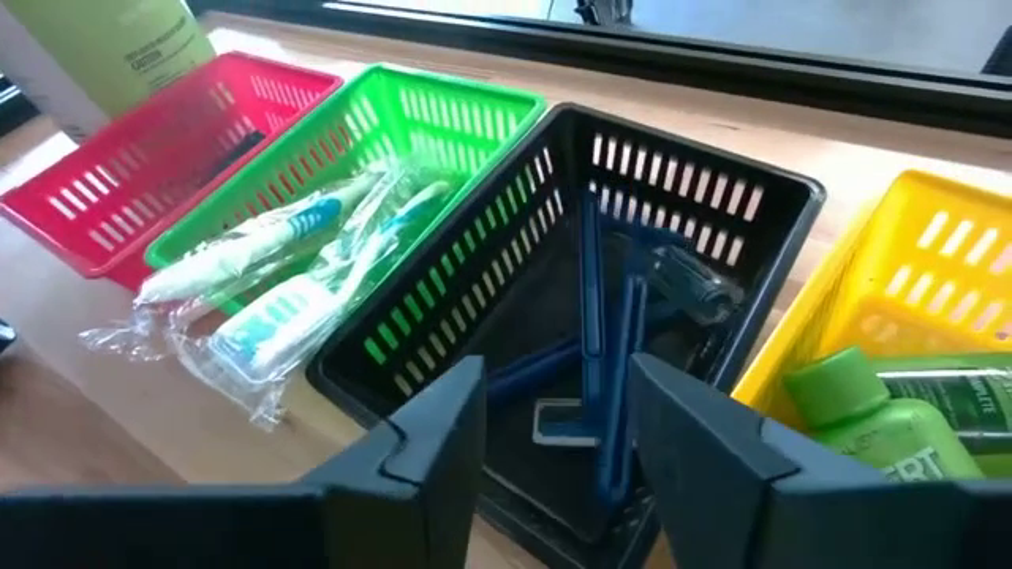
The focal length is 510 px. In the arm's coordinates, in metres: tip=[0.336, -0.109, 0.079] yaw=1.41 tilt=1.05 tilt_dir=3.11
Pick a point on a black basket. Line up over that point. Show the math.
Black basket: at (633, 318)
Spot straight below the gripper: (601, 482)
Error right in the image ≈ 0.019 m
Error up in the image ≈ 0.061 m
Image right, in the arm's axes = (cos(yaw), sin(yaw)) = (cos(1.41), sin(1.41)) = (0.160, 0.987)
Image up, in the arm's axes = (-sin(yaw), cos(yaw)) = (-0.987, 0.160)
Move = error right × image right + error up × image up = 0.019 × (0.160, 0.987) + 0.061 × (-0.987, 0.160) = (-0.057, 0.029) m
New position = tip + move = (0.336, -0.109) + (-0.057, 0.029) = (0.279, -0.080) m
Distance to move = √((-0.057)² + 0.029²) = 0.064 m
Lined up already (within 0.02 m)? 0.064 ≥ 0.02, so no
